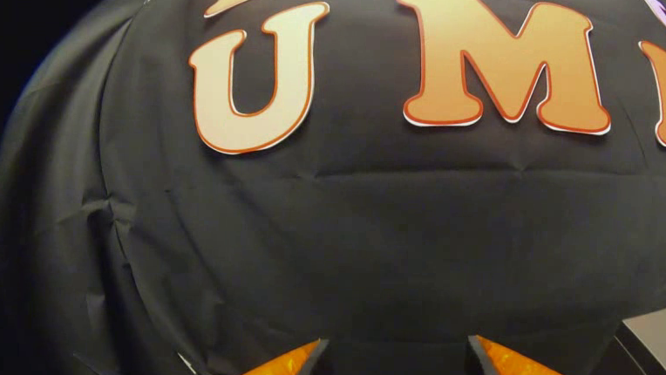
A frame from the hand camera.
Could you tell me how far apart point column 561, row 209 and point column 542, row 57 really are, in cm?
~31.1 cm
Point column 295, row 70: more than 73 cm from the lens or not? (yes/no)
no
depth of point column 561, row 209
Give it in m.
~0.359 m
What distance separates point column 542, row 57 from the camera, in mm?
~342 mm
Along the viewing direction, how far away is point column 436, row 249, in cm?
~43.3 cm
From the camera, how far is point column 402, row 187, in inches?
~17.2 in
